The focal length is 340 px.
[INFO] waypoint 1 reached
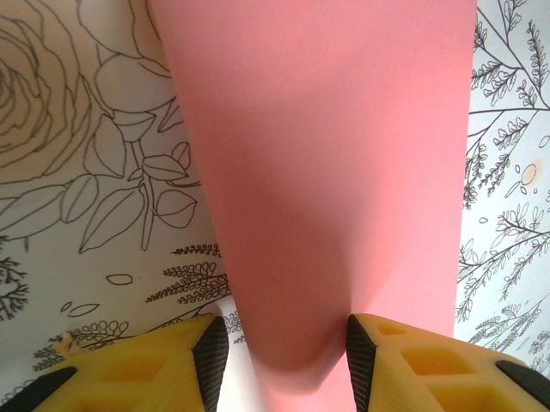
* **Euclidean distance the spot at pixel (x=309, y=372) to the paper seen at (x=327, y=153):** 0.07 metres
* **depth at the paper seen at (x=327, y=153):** 0.08 metres
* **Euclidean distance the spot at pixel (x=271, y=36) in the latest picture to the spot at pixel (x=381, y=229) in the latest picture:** 0.06 metres
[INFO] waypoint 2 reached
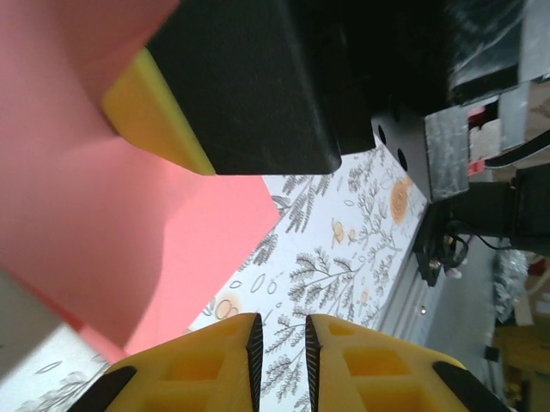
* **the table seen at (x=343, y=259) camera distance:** 0.23 metres
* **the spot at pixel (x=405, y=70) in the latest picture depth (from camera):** 0.07 metres
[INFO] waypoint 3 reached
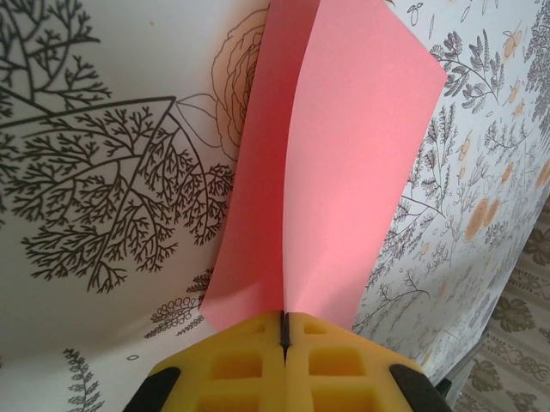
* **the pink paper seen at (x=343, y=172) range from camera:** 0.12 metres
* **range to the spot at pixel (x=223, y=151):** 0.09 metres
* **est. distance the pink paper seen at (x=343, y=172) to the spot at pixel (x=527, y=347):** 0.69 metres
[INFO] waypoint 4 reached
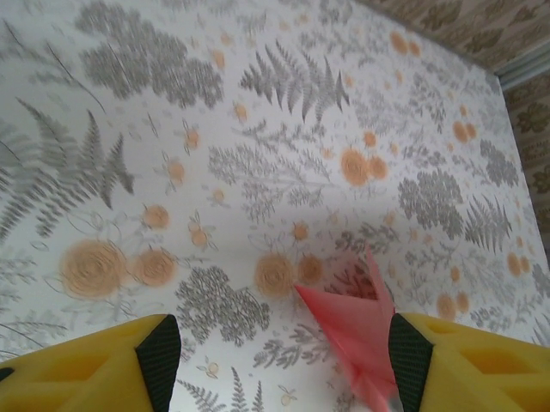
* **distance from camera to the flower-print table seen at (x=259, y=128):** 0.34 metres
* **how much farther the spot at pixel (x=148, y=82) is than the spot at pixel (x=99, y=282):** 0.06 metres
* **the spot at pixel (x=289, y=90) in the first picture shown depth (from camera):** 0.07 metres
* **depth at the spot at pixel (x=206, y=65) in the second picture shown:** 0.07 metres
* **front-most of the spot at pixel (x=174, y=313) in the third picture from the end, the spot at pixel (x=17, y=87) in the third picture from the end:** The spot at pixel (x=17, y=87) in the third picture from the end
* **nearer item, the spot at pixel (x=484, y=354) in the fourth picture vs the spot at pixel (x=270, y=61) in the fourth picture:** The spot at pixel (x=484, y=354) in the fourth picture
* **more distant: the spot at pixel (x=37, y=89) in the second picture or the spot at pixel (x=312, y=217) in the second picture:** The spot at pixel (x=312, y=217) in the second picture
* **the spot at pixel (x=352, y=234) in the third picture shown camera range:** 0.14 metres
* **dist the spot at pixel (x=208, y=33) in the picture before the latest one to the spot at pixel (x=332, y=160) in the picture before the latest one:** 0.06 metres
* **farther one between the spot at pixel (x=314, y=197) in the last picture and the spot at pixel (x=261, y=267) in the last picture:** The spot at pixel (x=314, y=197) in the last picture
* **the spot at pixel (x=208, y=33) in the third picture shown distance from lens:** 0.07 metres
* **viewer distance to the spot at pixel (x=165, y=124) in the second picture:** 0.09 metres
